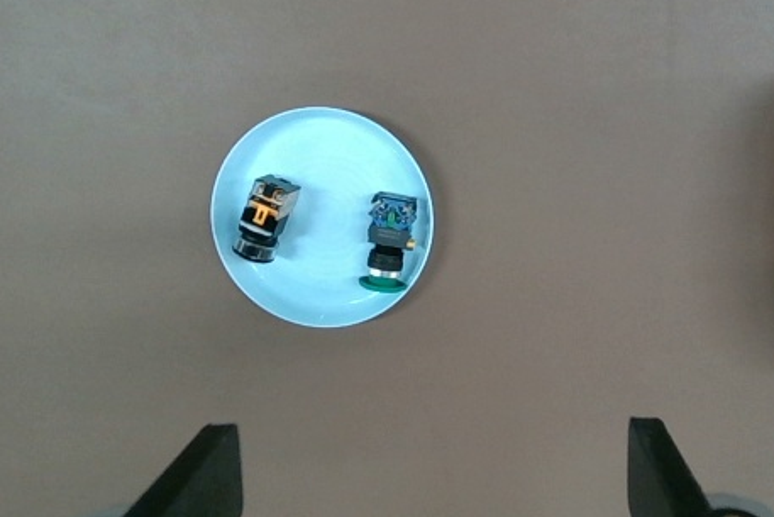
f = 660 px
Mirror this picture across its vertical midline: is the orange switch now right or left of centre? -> Right
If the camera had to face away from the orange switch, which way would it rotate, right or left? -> Right
